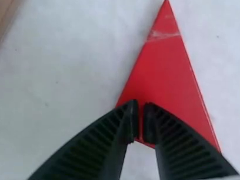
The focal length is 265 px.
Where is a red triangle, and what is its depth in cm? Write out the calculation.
Position in the image: (163, 65)
Edges: (118, 100), (195, 74)
Size in the image = sqrt((195 - 118)^2 + (100 - 74)^2) = 81 px
Actual size: about 4.0 cm
Distance from the camera = focal length * actual size / size in the image = 265 * 4.0 / 81 = 13.1 cm
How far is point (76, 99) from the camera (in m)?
0.133
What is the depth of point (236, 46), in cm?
12.9
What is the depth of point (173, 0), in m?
0.125
